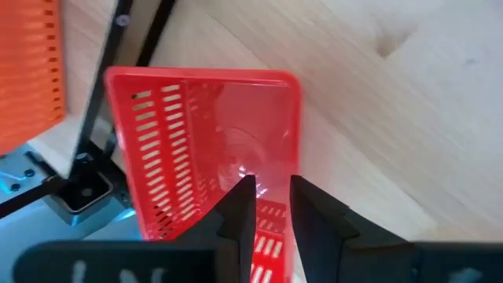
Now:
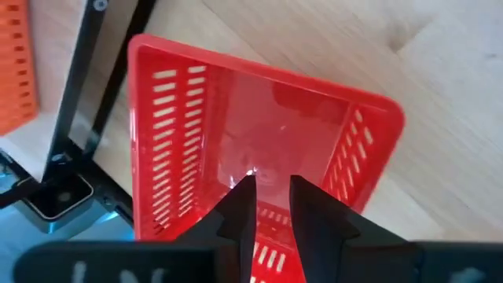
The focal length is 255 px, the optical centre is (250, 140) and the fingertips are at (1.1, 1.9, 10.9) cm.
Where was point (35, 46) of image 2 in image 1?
[66, 57]
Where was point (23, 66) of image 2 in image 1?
[56, 74]
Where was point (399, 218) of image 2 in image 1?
[395, 214]
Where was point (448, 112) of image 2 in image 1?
[435, 112]
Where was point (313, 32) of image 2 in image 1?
[310, 41]
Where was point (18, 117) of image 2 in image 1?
[50, 119]
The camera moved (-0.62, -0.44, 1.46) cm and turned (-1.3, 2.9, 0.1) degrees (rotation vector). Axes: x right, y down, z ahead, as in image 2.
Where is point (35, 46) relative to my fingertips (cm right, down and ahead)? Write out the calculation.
In image 1: (66, 57)
Lens distortion: small
Without the rotation = (66, 57) rotated by (1.3, -2.9, -0.1) degrees = (44, 47)
Disparity in x = 44 - 35 = 9 px, too small to triangulate
Depth ~ 16.9 cm
Right of the camera ~ -14.4 cm
Down from the camera ~ -6.3 cm
From the fingertips = (right, down, depth) - fingertips = (-14.4, -6.3, 16.9) - (1.1, 1.9, 10.9) = (-15.5, -8.2, 6.0) cm
Between the fingers? no
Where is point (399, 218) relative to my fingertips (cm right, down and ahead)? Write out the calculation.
In image 1: (395, 214)
Lens distortion: small
Without the rotation = (395, 214) rotated by (1.3, -2.9, -0.1) degrees = (378, 206)
Disparity in x = 378 - 399 = -21 px
Pixels from centre = 378 - 250 = 128 px
Depth = (focal length * move right - pixels from centre * move ahead) / disparity = (255 * (-0.62) - 128 * 1.46) / (-21) = (-158.1 - 186.88) / (-21) = -344.98 / (-21) = 16.4 cm
Right of the camera = (x - centre x) * depth / focal length = (399 - 250) * 16.4 / 255 = 9.6 cm
Down from the camera = (y - centre y) * depth / focal length = (218 - 140) * 16.4 / 255 = 5.0 cm
From the fingertips = (right, down, depth) - fingertips = (9.6, 5.0, 16.4) - (1.1, 1.9, 10.9) = (8.5, 3.1, 5.5) cm
Between the fingers? no
